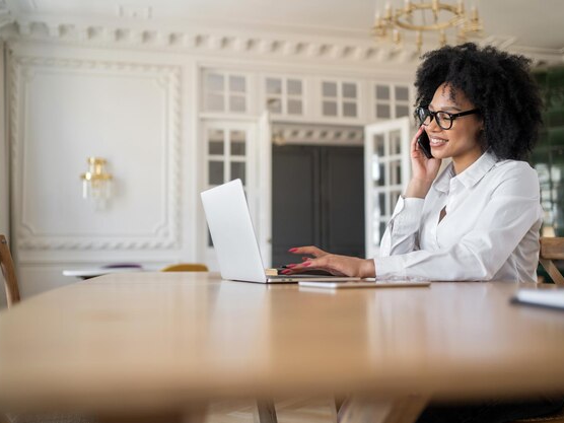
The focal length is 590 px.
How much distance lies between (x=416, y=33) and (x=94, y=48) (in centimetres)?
302

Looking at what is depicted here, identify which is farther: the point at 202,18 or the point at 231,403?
the point at 202,18

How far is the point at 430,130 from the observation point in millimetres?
1712

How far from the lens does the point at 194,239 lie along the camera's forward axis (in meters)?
5.40

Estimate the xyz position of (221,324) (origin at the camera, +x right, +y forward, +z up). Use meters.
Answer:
(-0.06, 0.54, -0.10)

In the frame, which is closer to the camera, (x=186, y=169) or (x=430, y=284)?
(x=430, y=284)

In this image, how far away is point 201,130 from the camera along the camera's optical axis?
18.2 ft

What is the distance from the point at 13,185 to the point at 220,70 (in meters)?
2.12

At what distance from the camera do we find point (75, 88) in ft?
17.6

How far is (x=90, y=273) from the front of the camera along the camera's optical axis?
431cm

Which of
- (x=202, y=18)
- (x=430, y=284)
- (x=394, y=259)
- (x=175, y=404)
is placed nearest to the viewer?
(x=175, y=404)

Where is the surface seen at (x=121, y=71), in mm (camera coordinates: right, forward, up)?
(-1480, 5449, 1290)

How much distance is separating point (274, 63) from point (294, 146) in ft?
11.2

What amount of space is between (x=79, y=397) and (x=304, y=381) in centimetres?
12

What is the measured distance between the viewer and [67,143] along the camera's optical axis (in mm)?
5326

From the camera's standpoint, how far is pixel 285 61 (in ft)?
18.8

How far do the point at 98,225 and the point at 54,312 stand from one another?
192 inches

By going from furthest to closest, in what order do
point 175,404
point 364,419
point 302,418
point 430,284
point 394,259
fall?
point 302,418 > point 394,259 > point 430,284 > point 364,419 > point 175,404

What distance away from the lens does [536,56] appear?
19.9ft

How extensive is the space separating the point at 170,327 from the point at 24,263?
5.13 m

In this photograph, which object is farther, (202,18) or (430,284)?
(202,18)

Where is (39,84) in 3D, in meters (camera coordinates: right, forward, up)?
(-2.18, 5.33, 1.14)

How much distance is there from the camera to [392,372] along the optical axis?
1.08ft
